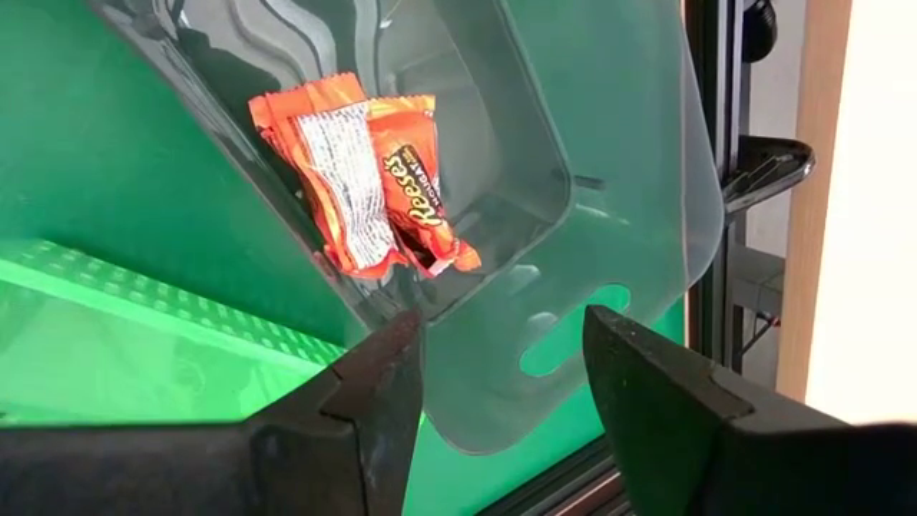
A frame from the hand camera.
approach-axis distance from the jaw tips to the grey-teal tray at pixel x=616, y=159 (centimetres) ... 11.2
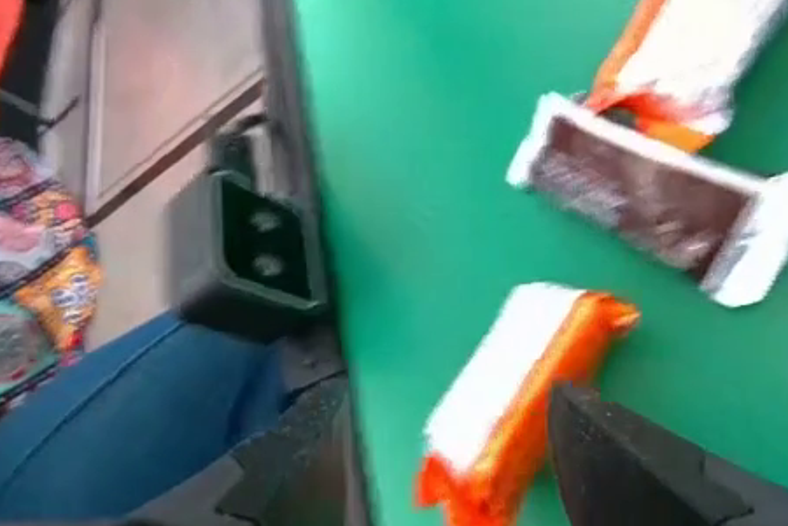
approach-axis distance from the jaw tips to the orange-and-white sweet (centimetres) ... 1.9
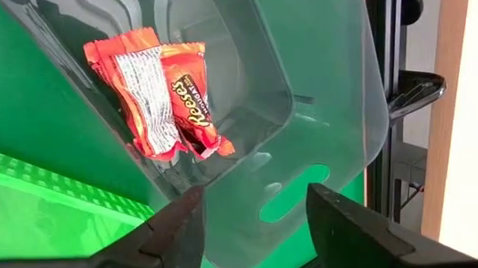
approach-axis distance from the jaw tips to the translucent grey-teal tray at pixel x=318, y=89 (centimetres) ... 11.8
